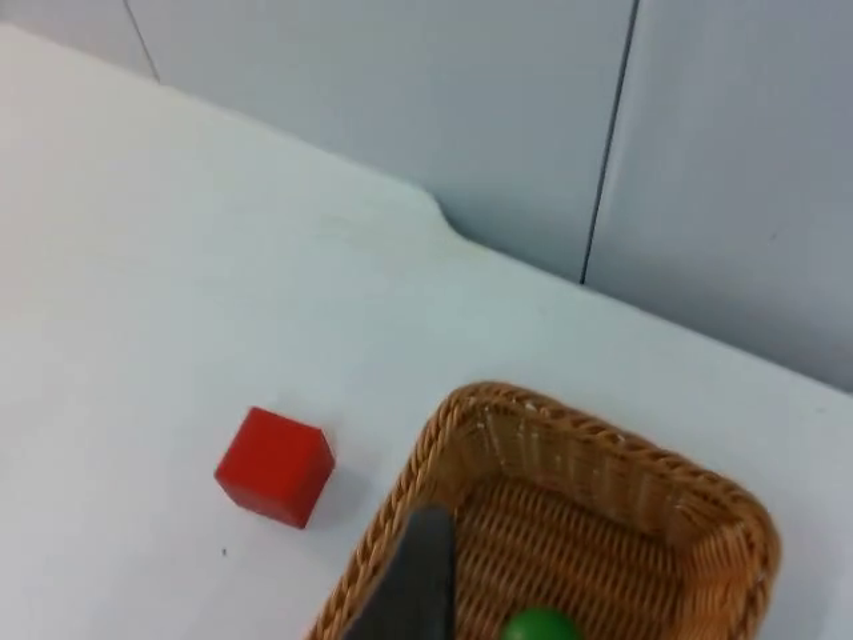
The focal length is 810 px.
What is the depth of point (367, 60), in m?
0.552
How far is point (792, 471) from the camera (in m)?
0.501
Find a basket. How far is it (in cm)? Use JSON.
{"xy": [591, 523], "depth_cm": 47.6}
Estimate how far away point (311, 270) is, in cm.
60.1
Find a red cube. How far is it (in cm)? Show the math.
Location: (276, 466)
Endpoints: (231, 444), (321, 487)
Apparent size = √((321 - 231)² + (487 - 444)²) = 100 px
True size ≈ 6.1 cm
Depth = focal length · true size / apparent size = 810 · 6.1 / 100 = 49.4 cm
